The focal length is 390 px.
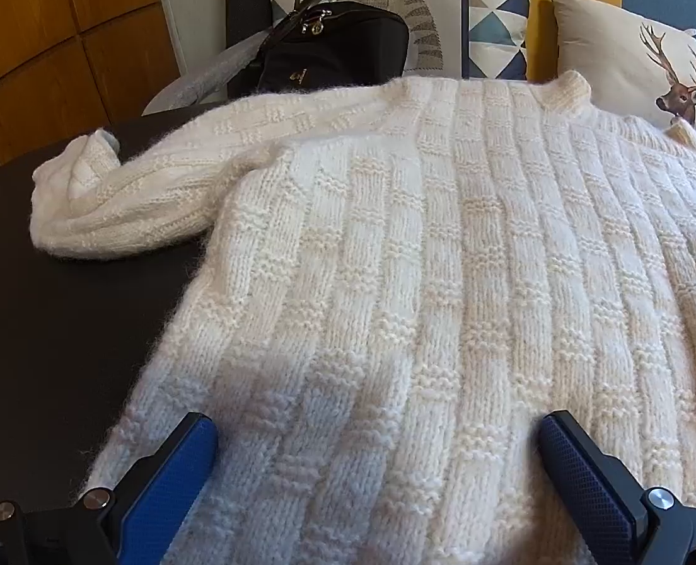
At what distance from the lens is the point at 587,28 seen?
0.496 m

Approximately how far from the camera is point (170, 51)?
105.8 centimetres

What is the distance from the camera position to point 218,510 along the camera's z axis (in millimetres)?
90

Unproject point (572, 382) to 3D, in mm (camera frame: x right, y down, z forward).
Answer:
(69, 30, 103)

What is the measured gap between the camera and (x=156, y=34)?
0.970 meters

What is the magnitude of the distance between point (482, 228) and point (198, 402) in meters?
0.124

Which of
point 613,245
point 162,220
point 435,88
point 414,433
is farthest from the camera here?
point 435,88

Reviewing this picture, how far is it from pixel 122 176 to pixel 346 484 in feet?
0.686

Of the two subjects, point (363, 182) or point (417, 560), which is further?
point (363, 182)

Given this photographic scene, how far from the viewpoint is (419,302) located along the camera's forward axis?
12.9 cm

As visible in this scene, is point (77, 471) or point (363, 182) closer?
point (77, 471)

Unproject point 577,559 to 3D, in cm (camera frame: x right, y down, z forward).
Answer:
(5.9, 7.2, 6.9)

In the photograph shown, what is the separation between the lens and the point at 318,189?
0.527 feet

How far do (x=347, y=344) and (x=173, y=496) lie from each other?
0.221 ft

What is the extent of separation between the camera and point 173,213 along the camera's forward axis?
184mm

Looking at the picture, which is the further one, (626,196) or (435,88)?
(435,88)

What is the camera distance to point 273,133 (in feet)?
0.737

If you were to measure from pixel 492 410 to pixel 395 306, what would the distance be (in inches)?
1.83

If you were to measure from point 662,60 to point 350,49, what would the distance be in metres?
0.576

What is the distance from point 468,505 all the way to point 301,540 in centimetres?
4.4

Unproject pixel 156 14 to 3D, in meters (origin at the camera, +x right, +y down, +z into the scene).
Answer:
(-0.638, -0.882, 0.930)

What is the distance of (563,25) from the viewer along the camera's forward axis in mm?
529

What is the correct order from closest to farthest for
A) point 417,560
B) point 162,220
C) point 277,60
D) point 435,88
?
1. point 417,560
2. point 162,220
3. point 435,88
4. point 277,60
